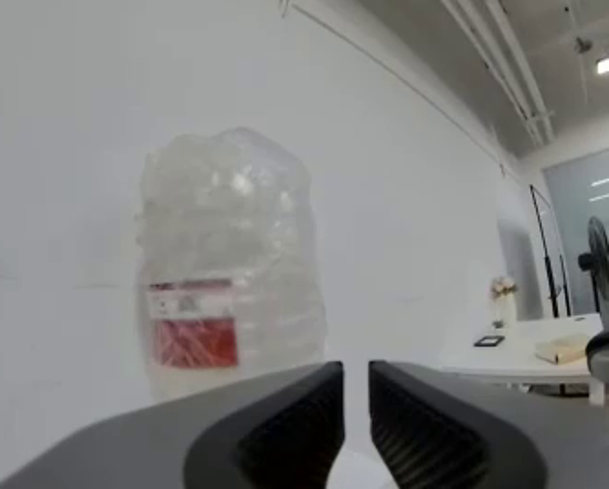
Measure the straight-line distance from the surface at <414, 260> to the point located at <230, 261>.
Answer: Approx. 0.768m.
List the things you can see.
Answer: Gripper jaws, clear plastic package, white wall, table, flowers, fan, ceiling pipes
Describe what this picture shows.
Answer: A gripper's two dark jaws point toward a clear plastic-looking package with a red and white label against a white wall, with a white table and part of a fan off to the right.
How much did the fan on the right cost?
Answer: I can't tell its price from a photo.
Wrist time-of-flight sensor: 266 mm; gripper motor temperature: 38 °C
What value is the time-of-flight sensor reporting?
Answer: 266 mm
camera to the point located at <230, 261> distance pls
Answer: Approx. 0.294m.
